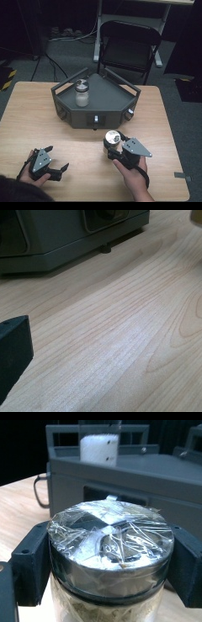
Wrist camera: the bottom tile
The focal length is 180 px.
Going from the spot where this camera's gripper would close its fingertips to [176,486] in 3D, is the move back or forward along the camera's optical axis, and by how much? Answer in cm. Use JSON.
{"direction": "forward", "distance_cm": 5.5}

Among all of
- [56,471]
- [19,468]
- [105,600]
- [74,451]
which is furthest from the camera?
[19,468]

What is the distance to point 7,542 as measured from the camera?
304mm

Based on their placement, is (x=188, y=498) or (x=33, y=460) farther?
(x=33, y=460)

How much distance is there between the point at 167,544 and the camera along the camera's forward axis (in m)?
0.08

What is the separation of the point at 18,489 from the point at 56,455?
0.24 m

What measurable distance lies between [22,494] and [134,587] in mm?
474

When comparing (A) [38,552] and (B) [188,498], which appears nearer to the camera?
(A) [38,552]

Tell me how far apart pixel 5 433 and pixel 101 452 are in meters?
1.06

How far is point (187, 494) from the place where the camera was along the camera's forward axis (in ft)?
0.55

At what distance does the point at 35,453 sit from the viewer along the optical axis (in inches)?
50.02

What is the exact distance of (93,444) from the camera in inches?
9.02

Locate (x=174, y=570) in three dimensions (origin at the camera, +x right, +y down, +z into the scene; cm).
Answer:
(3.4, 2.3, 8.7)

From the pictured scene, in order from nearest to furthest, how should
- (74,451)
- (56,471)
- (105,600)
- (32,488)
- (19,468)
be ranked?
1. (105,600)
2. (56,471)
3. (74,451)
4. (32,488)
5. (19,468)

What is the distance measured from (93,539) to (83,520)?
1.6cm

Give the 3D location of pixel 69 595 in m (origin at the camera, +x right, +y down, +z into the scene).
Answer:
(-0.014, 0.032, 0.077)

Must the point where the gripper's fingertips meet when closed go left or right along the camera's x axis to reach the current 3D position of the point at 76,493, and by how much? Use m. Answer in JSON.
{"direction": "left", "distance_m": 0.034}

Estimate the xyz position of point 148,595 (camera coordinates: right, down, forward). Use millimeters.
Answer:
(19, 30, 76)

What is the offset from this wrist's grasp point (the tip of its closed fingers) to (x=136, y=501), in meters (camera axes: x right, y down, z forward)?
(0.034, -0.027, 0.077)

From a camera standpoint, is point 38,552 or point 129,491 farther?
point 129,491

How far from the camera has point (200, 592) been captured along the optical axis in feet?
0.25

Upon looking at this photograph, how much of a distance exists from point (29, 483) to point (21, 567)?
20.99 inches

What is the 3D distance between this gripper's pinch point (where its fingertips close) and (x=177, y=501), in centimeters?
9.3

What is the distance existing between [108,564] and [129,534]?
21mm

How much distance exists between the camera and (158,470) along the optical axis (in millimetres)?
278

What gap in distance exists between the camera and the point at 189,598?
3.05 inches

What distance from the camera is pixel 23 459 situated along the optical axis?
1.19 m
